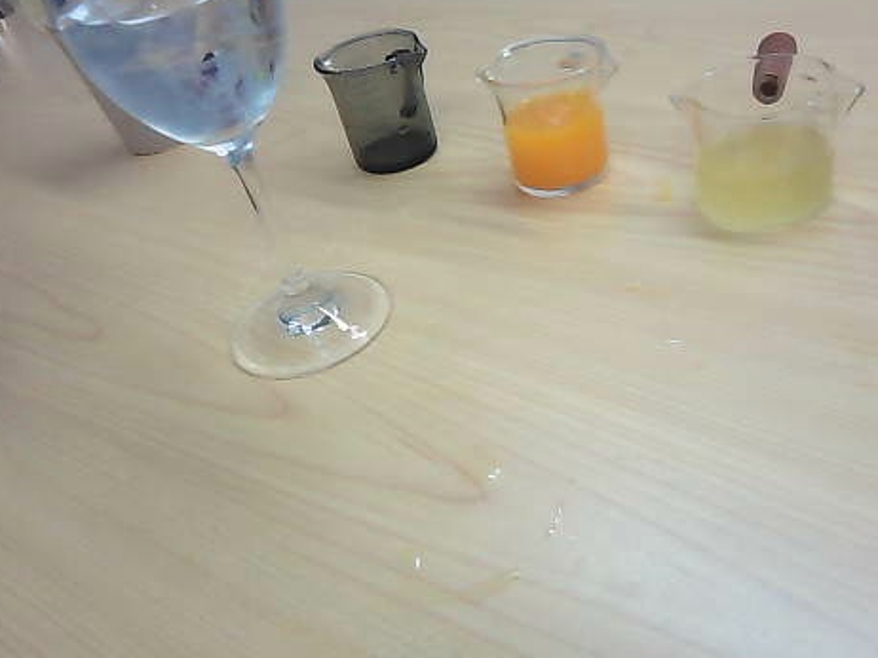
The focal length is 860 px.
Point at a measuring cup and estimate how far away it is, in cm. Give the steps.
Position in the image: (764, 145)
Edge pixels: (696, 158), (841, 121)
Span in pixels = sqrt((841 - 696)^2 + (158 - 121)^2) = 150 px
Actual span: about 6.5 cm
Distance = focal length * actual span / span in pixels = 860 * 6.5 / 150 = 37.3 cm
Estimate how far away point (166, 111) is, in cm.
30.2
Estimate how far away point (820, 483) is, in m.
0.272
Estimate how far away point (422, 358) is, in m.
0.360
